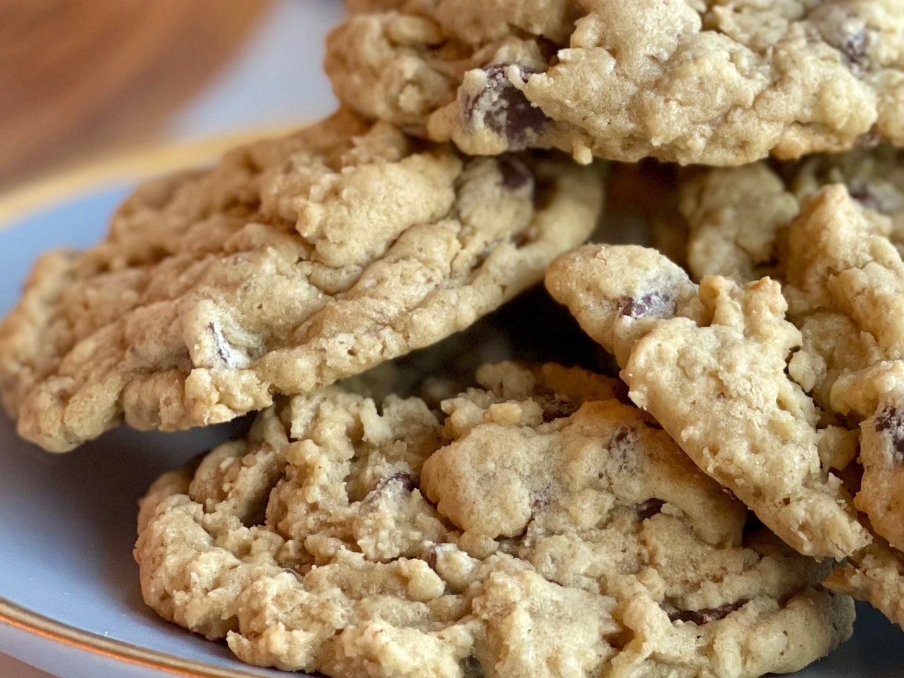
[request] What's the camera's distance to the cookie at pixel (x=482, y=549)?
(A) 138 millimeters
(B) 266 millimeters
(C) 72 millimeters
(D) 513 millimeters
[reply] B
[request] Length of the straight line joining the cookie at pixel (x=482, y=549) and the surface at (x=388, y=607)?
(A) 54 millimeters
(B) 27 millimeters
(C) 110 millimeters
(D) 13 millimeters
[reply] D
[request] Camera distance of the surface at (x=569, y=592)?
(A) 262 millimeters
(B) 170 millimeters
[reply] A
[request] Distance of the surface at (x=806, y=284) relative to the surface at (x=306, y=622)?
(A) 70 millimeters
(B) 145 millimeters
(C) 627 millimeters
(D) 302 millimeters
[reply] A
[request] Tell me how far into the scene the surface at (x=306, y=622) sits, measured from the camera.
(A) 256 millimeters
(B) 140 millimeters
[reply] A
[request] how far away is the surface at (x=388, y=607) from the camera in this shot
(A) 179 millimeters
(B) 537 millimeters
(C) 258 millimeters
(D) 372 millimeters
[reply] C
